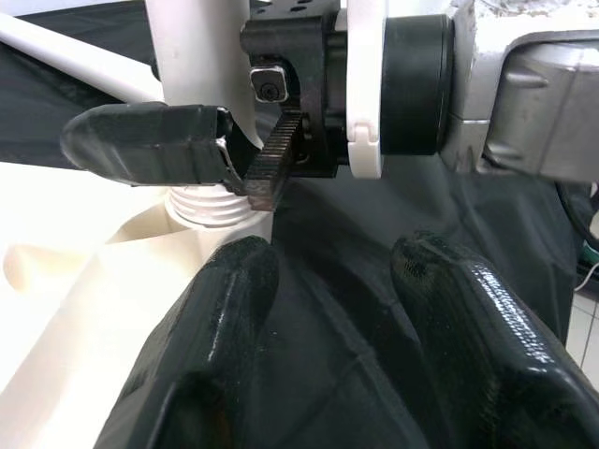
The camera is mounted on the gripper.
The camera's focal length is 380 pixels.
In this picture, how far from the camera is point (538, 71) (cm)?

around 9 centimetres

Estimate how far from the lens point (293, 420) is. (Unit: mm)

around 153 millimetres

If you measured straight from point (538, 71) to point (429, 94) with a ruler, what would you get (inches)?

around 1 inch

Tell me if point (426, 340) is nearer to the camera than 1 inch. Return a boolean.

false

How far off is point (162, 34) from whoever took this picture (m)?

around 0.12 metres

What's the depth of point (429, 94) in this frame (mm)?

around 108 millimetres

